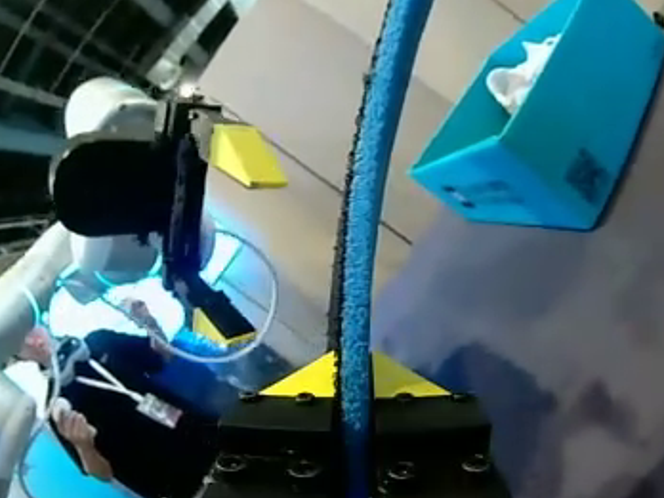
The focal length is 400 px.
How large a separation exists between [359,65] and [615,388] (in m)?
1.788

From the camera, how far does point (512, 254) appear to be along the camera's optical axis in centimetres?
47.8

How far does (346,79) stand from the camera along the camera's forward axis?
1.763 m

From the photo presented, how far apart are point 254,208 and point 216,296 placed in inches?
70.94

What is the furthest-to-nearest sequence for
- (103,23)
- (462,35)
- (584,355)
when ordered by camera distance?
1. (103,23)
2. (462,35)
3. (584,355)

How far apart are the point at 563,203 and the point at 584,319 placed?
0.398ft

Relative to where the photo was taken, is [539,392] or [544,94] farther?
[544,94]

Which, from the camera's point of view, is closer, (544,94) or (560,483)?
(560,483)

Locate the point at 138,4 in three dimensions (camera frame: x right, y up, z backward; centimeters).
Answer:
(-276.6, 327.1, -433.6)

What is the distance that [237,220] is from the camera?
2025 millimetres

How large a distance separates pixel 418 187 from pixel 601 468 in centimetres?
178.8

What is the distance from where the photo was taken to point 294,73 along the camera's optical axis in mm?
1792

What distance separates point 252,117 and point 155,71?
14.837 feet

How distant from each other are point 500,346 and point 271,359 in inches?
79.15

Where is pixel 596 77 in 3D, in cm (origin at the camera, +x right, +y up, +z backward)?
(27.6, 17.4, -32.5)

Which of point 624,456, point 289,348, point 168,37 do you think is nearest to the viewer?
point 624,456

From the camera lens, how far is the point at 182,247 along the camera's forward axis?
0.868 ft

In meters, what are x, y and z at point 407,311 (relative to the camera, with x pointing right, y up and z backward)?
(0.132, -0.113, -0.699)

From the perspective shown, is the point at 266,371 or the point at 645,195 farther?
the point at 266,371

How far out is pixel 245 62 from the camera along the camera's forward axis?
1807mm

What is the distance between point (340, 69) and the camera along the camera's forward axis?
1.750m

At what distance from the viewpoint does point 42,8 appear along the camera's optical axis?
310.9cm

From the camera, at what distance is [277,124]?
1896 millimetres
